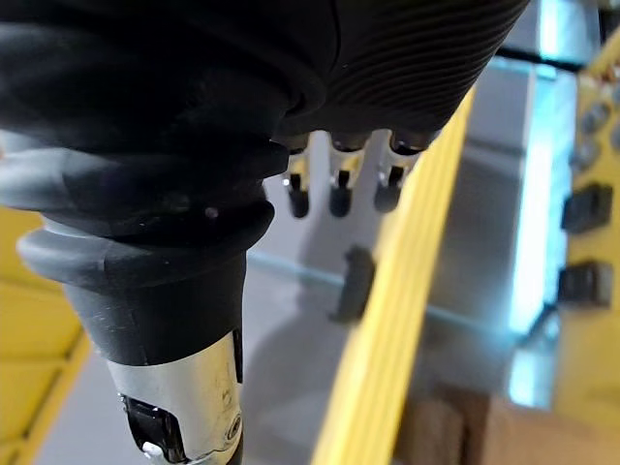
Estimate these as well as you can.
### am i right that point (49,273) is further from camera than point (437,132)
Nope.

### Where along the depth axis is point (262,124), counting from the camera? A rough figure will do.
7cm.

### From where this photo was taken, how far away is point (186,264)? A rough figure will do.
7cm.

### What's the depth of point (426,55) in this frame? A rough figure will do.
7cm.

